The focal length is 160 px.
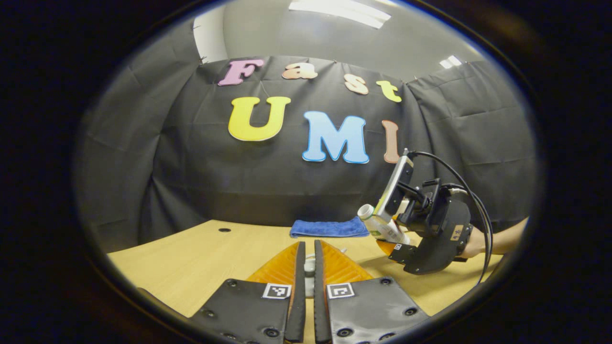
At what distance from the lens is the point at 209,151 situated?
701 mm

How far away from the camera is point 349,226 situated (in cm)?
68.3

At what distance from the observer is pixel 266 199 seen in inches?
29.40

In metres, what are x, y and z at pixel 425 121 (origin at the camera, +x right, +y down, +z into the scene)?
(0.959, -0.500, 0.868)

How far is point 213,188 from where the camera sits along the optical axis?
70.0cm

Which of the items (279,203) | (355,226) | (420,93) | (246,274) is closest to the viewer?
(246,274)

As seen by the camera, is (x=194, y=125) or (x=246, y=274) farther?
(x=194, y=125)

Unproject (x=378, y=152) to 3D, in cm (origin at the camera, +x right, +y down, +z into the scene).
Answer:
(44.6, -16.2, 85.5)

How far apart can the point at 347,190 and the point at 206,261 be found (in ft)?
2.404

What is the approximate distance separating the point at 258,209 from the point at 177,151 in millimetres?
626

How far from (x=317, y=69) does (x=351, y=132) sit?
0.656 m

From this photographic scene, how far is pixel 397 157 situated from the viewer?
2.866 ft

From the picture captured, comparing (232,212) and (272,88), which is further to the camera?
(272,88)

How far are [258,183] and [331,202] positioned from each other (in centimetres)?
39.6

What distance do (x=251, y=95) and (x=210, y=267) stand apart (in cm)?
99.7

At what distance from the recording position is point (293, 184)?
76.7 centimetres

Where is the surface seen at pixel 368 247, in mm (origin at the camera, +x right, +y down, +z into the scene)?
(225, 298, 465)

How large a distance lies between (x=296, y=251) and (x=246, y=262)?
33.9 cm

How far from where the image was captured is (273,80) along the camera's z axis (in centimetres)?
83.0

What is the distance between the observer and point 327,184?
0.787 metres

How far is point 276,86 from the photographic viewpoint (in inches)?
32.53

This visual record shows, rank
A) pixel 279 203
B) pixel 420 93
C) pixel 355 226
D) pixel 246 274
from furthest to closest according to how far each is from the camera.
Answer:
pixel 420 93 → pixel 279 203 → pixel 355 226 → pixel 246 274

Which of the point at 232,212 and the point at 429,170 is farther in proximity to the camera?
the point at 429,170
